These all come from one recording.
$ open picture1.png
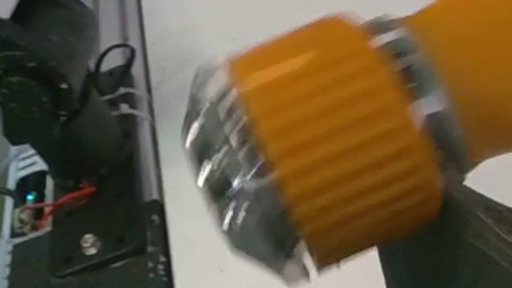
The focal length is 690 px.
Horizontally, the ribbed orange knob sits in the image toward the right.
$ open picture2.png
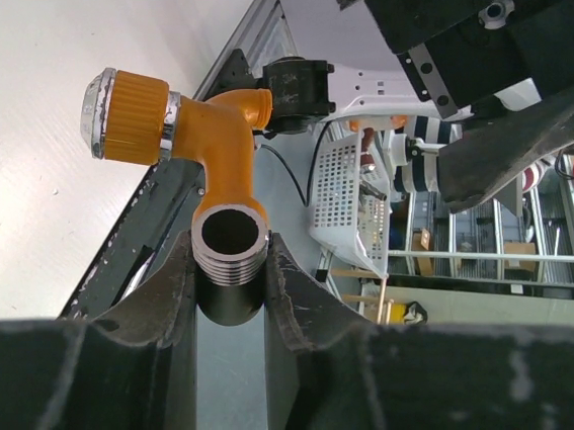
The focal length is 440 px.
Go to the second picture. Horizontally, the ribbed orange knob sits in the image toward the left.
